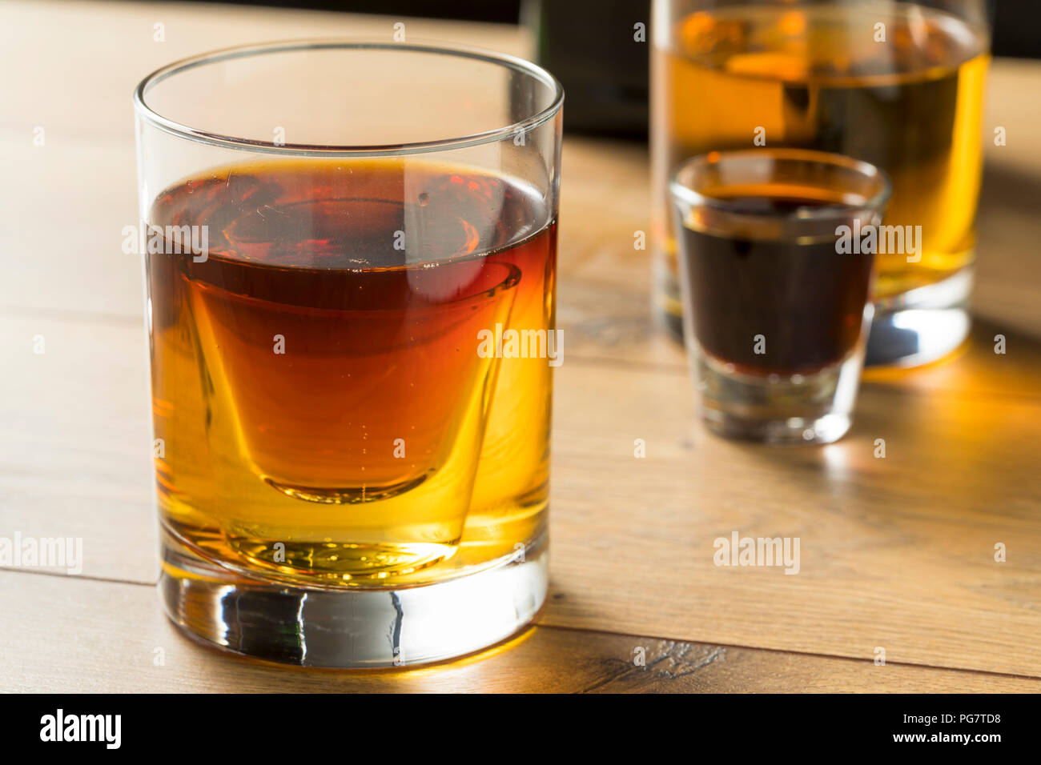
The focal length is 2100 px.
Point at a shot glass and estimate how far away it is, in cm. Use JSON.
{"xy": [777, 286], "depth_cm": 48.7}
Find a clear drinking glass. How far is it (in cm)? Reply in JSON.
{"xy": [353, 342], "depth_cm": 37.6}
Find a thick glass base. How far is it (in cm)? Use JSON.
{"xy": [350, 613], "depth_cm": 38.8}
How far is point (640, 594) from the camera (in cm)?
42.2
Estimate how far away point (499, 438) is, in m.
0.396
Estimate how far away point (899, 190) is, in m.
0.531
